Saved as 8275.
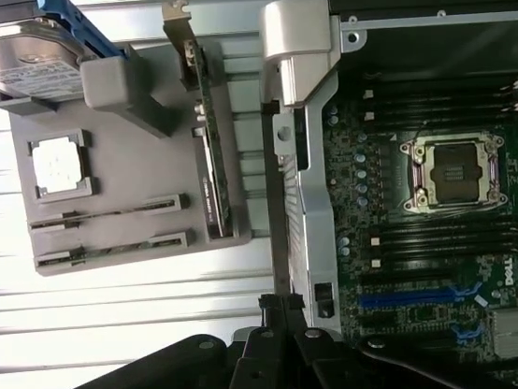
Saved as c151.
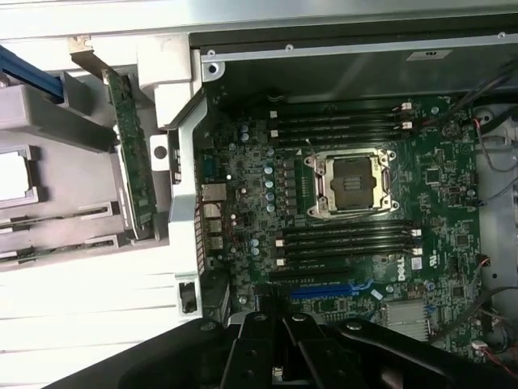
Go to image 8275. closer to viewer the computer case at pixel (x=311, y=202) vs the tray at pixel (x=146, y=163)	the computer case
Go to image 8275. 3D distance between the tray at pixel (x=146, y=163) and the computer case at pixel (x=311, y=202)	21.0 centimetres
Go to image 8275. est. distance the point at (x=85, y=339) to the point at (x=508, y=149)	46.4 centimetres
